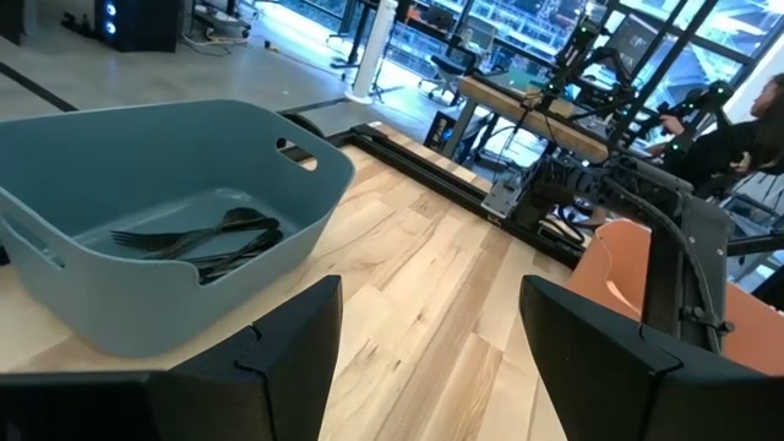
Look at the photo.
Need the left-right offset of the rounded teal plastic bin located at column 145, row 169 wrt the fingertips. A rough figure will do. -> left by 26 cm
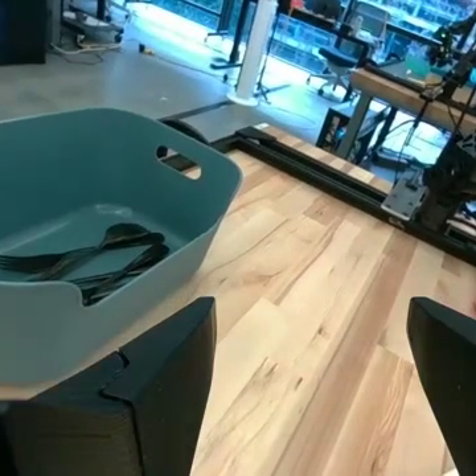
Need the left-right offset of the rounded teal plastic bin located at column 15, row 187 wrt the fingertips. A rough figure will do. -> left by 25 cm
